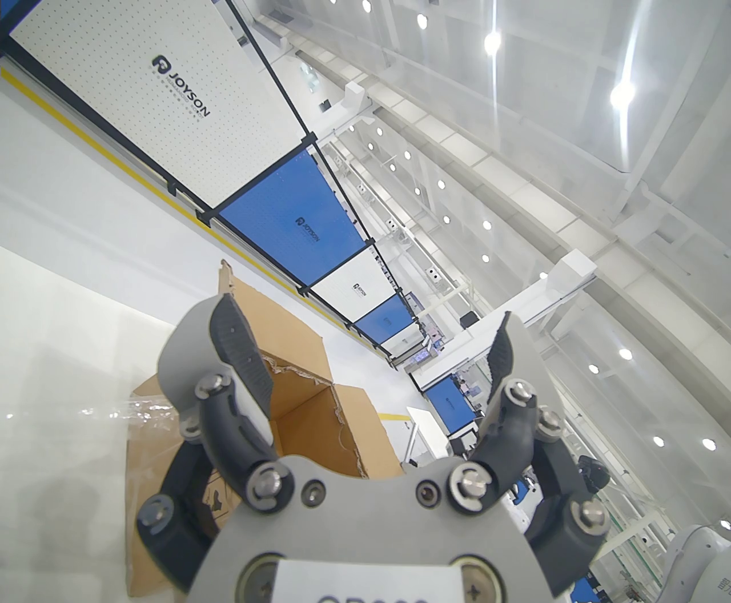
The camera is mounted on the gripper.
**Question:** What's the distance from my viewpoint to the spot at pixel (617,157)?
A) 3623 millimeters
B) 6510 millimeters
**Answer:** B

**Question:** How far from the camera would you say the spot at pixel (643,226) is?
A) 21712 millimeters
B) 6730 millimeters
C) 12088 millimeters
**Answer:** B

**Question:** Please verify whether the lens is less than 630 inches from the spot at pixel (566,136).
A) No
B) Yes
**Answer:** B

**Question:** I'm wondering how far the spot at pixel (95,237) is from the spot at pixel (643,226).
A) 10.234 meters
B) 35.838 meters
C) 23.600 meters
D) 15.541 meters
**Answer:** A

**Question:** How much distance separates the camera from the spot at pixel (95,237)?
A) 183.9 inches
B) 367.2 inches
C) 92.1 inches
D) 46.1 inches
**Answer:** D

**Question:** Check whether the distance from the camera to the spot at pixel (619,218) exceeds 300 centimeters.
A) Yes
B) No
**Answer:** A

